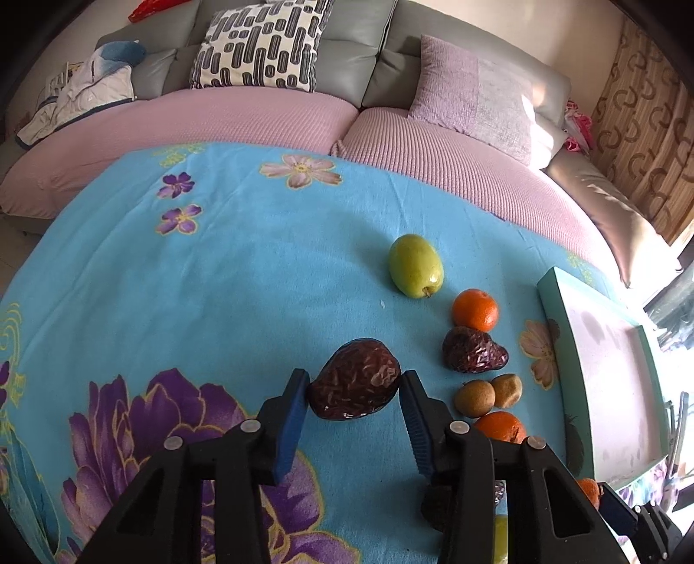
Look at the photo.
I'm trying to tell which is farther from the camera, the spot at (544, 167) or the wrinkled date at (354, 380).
The spot at (544, 167).

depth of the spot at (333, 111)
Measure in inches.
20.1 inches.

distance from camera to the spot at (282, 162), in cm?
26.3 centimetres.

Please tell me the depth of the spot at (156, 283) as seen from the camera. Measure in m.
0.147 metres.

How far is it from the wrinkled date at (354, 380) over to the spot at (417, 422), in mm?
33 millimetres.

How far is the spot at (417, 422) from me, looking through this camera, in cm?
8.7 centimetres.

